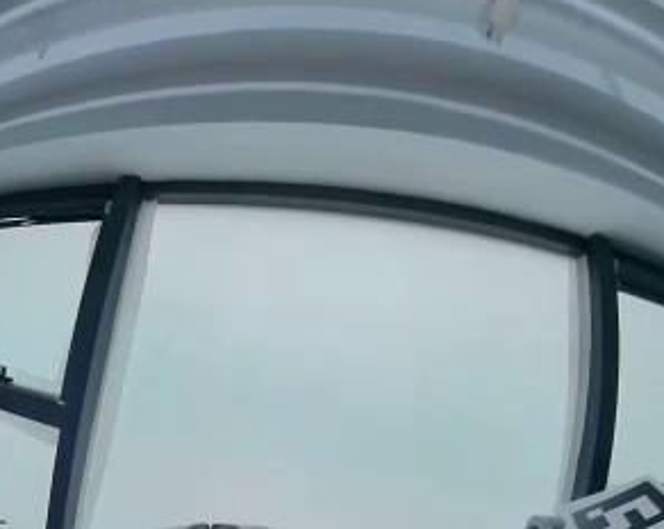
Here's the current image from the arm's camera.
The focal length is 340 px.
Question: I'd like to know the distance between the spot at (392,203) and the spot at (5,452). [m]
Answer: 1.656

Question: What's the distance from my viewpoint to the spot at (465,241) in m?
Answer: 1.225

Question: Say the depth of the spot at (392,203). [m]
Answer: 1.205

Question: Estimate, in the real 3D scene, the distance from the spot at (187,171) to the spot at (244,164). [m]
Answer: 0.207

Question: How far does the camera sit from the spot at (187,171) in m?
Answer: 1.125

Question: What's the length of the vector from the spot at (185,257) to the spot at (465,241) in m?
Answer: 0.932

Question: Give me the range from the camera to the spot at (185,257). [m]
Answer: 1.110

